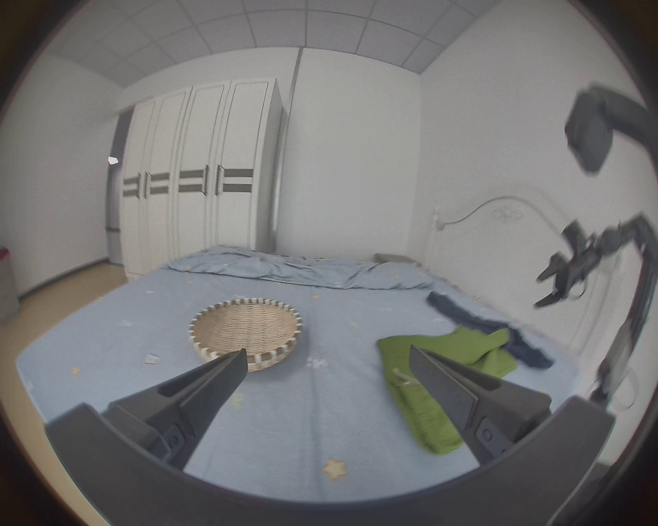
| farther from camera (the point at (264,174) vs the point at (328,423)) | the point at (264,174) |
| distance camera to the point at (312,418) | 10.2 inches |
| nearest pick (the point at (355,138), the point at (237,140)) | the point at (237,140) |
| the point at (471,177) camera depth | 40.1 inches |
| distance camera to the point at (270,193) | 65.9 inches |
